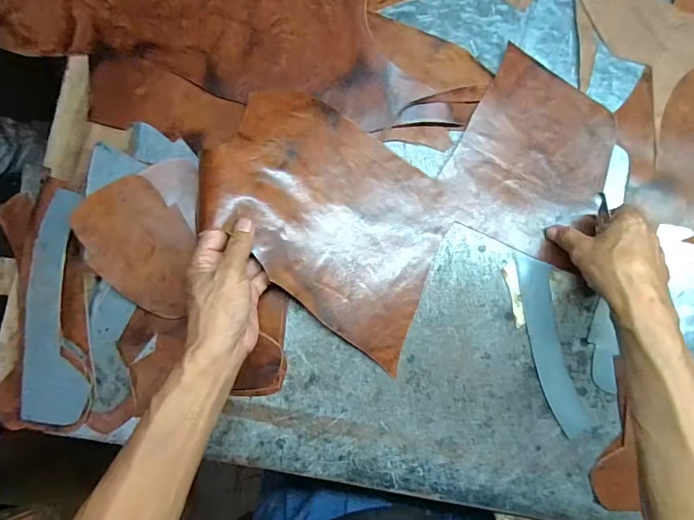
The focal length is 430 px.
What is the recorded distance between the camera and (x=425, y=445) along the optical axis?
44.5 centimetres

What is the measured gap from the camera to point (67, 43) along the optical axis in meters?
0.502

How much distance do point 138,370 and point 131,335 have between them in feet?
0.120

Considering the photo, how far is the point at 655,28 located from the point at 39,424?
789 millimetres

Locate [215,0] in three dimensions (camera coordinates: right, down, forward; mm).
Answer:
(-142, -285, 486)

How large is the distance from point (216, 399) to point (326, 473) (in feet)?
0.523

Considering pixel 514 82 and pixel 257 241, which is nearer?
pixel 257 241

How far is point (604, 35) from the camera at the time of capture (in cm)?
47.9

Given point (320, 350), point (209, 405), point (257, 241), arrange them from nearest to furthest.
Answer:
point (209, 405) → point (257, 241) → point (320, 350)

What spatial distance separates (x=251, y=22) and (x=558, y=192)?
1.271 feet

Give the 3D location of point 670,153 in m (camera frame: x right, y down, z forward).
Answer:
(0.366, -0.121, 0.457)

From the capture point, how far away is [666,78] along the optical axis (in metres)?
0.468

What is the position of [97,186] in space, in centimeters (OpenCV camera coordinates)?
(-24.9, -7.4, 45.9)

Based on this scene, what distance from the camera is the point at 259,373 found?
1.474ft

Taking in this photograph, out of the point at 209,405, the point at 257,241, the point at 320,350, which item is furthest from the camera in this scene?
the point at 320,350

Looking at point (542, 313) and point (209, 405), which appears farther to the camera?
point (542, 313)

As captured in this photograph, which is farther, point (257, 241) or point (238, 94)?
point (238, 94)

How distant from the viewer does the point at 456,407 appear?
0.448m

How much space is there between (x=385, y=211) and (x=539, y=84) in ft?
0.757

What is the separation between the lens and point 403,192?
1.542 ft

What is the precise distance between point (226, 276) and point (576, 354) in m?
0.368

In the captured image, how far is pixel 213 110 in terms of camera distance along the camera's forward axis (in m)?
0.483

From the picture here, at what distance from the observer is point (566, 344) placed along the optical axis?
1.478 ft
